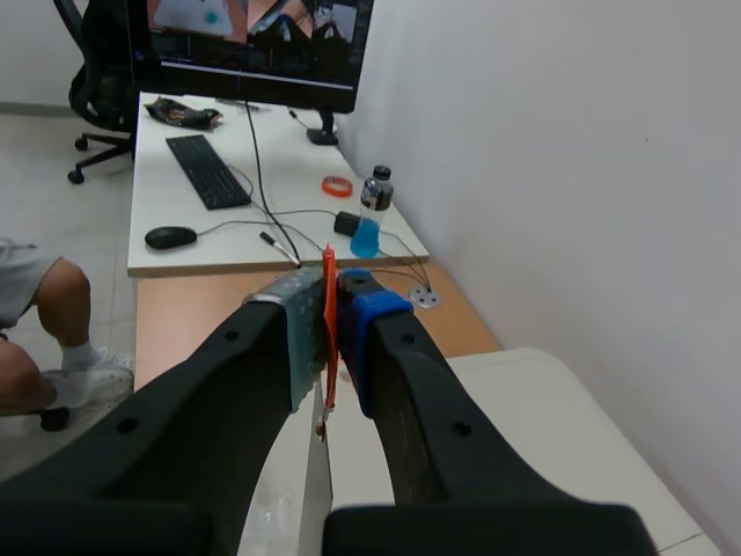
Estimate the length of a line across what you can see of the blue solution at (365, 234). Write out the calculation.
Physical size ≈ 9.5 cm
Opposite edges: (365, 218), (365, 257)
Apparent size = 257 − 218 = 39 px
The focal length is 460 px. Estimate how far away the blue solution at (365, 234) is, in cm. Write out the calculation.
Distance from the camera = focal length × physical size / apparent size = 460 × 9.5 / 39 = 112.1 cm
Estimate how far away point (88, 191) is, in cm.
223.2
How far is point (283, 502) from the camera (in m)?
0.406
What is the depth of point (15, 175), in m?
2.214
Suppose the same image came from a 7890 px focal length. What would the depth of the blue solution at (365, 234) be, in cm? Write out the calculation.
Distance from the camera = focal length × physical size / apparent size = 7890 × 9.5 / 39 = 1921.9 cm
